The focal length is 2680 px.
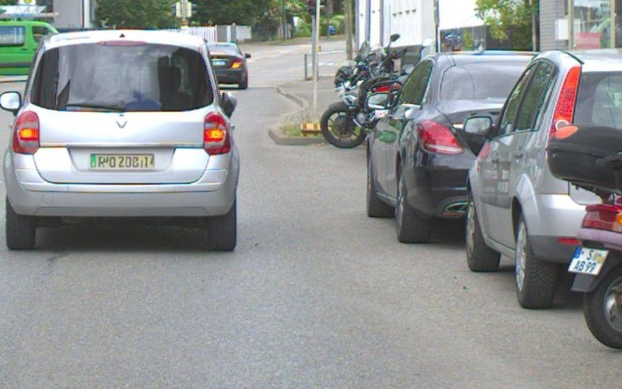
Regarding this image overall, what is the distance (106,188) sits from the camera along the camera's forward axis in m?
18.1

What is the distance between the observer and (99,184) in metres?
18.1

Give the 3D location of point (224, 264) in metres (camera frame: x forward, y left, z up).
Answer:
(18.20, 0.59, -0.47)

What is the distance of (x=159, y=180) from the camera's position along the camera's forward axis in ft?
59.6

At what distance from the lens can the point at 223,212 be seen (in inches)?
719

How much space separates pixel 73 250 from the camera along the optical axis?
19.3 meters

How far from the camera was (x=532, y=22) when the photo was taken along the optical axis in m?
48.6

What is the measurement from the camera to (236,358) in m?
12.9

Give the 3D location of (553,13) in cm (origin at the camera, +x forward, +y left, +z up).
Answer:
(4817, -434, 322)

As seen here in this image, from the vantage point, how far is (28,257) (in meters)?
18.7

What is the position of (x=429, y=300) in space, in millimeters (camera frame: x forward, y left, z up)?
(15763, -689, -615)

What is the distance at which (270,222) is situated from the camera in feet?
73.5
